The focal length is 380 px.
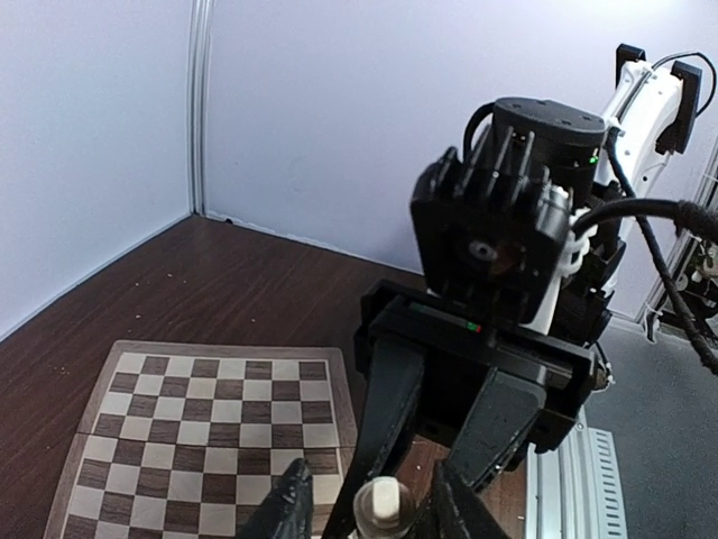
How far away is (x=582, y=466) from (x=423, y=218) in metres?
0.426

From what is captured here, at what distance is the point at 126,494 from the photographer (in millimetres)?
245

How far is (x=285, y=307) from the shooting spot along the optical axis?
54.7cm

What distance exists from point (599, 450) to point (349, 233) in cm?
58.4

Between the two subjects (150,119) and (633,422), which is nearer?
(633,422)

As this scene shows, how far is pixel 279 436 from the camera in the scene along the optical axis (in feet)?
1.102

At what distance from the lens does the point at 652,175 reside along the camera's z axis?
32.3 centimetres

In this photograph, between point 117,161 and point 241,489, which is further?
point 117,161

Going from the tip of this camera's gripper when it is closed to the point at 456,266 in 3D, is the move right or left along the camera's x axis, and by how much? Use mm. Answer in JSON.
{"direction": "right", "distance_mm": 24}

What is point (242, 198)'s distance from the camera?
2.601 feet

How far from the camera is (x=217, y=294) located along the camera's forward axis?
54.7cm

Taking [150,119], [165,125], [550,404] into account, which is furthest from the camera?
[165,125]

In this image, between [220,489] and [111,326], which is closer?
[220,489]

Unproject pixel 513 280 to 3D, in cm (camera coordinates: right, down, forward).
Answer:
(3.9, 0.0, 9.6)

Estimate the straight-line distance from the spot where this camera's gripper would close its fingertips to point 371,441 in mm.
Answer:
24

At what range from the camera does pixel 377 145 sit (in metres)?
0.654

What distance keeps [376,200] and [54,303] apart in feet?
1.961

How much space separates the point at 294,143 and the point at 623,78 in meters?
0.585

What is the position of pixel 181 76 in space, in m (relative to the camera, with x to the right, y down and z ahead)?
(-0.387, -0.419, 0.636)

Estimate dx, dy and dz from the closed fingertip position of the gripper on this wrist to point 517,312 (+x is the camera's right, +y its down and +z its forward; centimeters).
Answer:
(4.6, -4.3, 2.1)

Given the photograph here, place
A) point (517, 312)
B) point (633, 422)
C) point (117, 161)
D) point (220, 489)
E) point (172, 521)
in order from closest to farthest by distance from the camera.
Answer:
point (517, 312)
point (172, 521)
point (220, 489)
point (633, 422)
point (117, 161)

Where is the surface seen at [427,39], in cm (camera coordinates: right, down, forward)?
(9.8, -40.0, 53.8)

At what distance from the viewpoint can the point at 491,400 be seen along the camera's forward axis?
117 mm

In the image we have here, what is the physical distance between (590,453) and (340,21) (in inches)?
30.00

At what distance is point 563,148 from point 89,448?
43.2 cm

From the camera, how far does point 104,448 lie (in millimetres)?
274

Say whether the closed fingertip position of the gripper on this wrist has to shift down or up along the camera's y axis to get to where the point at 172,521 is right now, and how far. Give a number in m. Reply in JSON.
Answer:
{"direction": "down", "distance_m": 0.144}
